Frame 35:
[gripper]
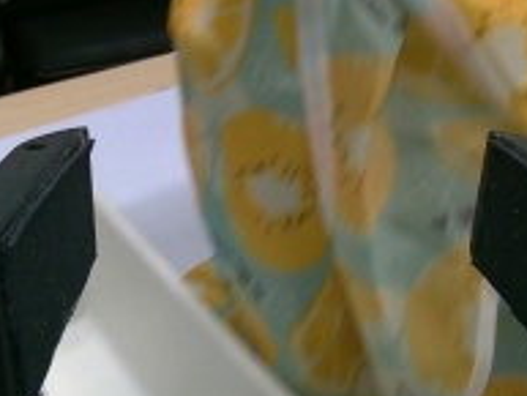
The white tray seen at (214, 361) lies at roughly 218 mm from the camera.
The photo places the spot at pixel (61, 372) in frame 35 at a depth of 281 mm.
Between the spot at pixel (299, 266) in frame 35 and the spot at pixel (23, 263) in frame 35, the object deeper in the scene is the spot at pixel (299, 266) in frame 35.
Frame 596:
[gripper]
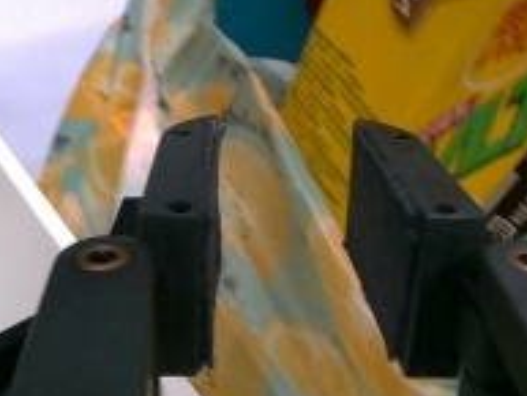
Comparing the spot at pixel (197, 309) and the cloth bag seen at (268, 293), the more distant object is the cloth bag seen at (268, 293).
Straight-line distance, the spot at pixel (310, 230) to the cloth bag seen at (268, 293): 22 mm.
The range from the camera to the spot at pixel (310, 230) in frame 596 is 155 mm.
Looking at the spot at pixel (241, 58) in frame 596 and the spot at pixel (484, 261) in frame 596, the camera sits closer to the spot at pixel (484, 261) in frame 596.
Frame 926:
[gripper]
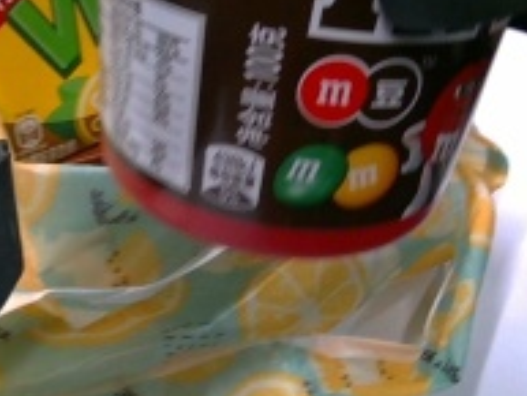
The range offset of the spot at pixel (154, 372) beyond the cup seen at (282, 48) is 114 mm.
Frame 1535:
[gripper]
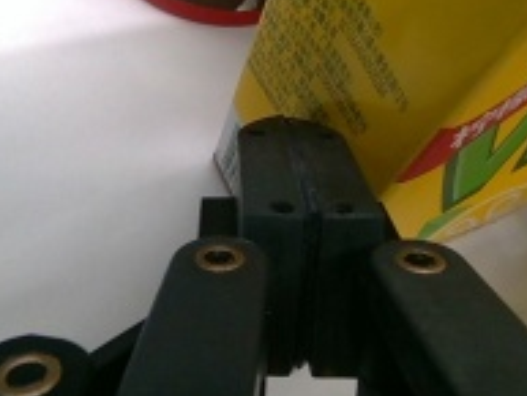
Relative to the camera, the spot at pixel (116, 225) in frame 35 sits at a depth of 251 mm.
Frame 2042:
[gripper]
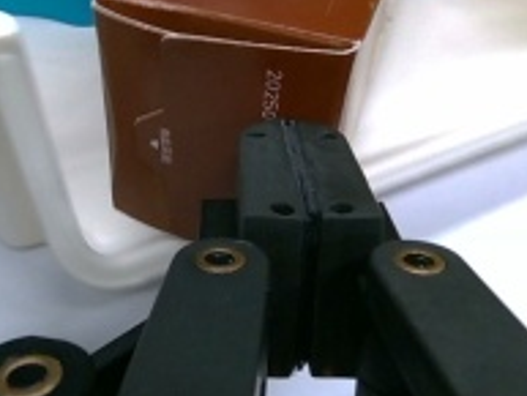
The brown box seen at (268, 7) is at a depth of 111 mm.
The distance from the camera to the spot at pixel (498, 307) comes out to 68 mm.
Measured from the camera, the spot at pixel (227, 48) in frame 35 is 182 mm away.
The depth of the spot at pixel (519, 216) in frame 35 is 93 mm.
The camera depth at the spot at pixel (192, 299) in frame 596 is 80 mm.
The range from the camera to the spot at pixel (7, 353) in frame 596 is 68 mm.
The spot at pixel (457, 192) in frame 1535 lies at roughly 99 mm from the camera.
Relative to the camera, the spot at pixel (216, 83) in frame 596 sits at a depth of 171 mm.
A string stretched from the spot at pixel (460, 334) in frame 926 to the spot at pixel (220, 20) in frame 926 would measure 174 mm.
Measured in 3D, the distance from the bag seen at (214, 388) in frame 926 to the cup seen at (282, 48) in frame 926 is 141 mm.
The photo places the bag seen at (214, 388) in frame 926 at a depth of 182 mm.
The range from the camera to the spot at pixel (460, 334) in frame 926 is 206 mm.
